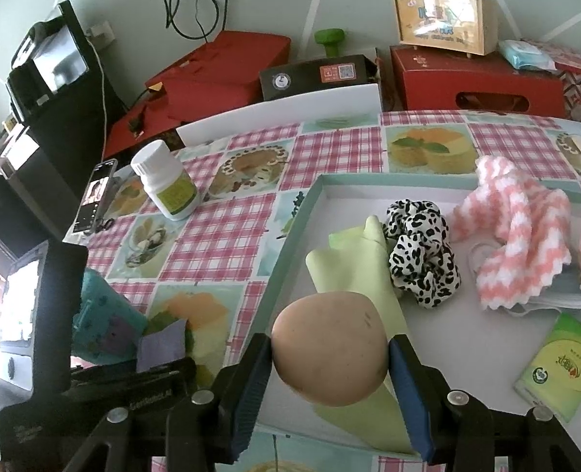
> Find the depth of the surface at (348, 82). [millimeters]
452
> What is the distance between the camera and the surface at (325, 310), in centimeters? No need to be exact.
11
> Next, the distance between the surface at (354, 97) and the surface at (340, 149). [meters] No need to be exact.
0.15
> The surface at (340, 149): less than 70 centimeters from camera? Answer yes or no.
Yes
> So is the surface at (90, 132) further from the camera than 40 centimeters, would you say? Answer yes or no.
Yes
